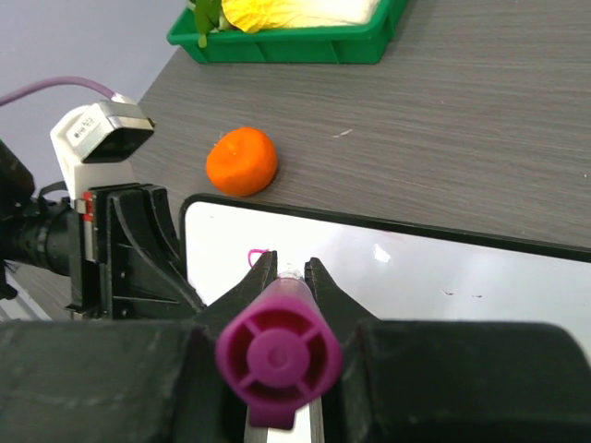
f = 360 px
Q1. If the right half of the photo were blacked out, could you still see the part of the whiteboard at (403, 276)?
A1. no

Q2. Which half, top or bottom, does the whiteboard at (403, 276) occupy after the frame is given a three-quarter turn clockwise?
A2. top

